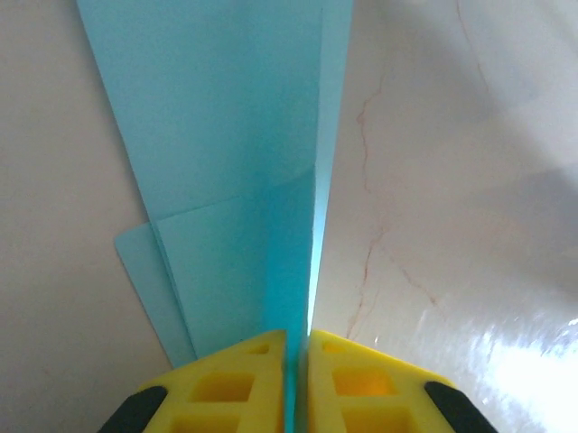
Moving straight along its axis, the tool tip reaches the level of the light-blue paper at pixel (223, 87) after 1.9 in.
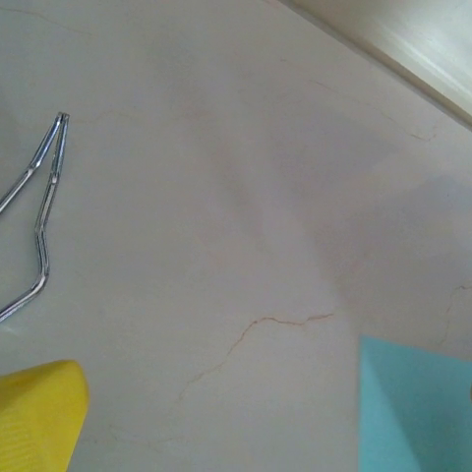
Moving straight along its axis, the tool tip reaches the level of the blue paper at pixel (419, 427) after 5.4 in.
